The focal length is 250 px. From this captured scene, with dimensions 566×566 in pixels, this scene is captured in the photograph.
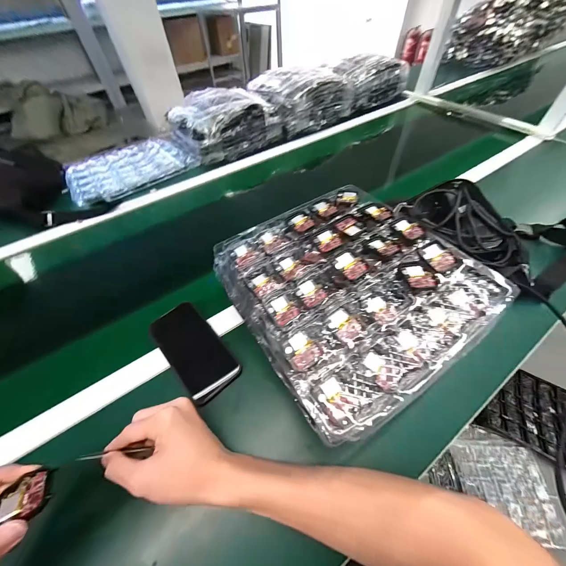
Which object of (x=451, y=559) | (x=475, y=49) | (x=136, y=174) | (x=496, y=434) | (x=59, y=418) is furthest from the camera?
(x=475, y=49)

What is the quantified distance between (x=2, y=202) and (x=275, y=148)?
722mm

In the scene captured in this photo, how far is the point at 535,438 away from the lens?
0.874 metres

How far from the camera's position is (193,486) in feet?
0.802

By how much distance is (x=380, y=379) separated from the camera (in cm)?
24.6

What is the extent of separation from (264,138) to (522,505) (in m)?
1.378

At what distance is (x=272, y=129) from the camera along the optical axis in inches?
30.59

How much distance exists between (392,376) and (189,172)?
28.75 inches

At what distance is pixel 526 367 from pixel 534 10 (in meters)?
1.641

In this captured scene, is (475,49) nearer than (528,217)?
No

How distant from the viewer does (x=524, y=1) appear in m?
1.122

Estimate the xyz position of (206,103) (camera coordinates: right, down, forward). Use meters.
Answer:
(-0.222, -0.521, 0.720)

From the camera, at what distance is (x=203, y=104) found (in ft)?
2.365

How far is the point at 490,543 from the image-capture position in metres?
0.205

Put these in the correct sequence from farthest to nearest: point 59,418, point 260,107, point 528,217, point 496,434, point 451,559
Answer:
point 528,217 > point 496,434 > point 260,107 > point 59,418 > point 451,559

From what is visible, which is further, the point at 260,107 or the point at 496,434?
the point at 496,434

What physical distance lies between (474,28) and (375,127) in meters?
0.748

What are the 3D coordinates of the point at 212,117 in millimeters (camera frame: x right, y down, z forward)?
(-192, -452, 677)

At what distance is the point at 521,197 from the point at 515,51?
895mm

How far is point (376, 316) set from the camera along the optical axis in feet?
0.934

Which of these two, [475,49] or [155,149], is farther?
[475,49]

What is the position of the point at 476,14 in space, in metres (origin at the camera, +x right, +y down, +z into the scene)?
(0.894, -1.243, 1.149)

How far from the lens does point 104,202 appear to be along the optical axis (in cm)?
60.1
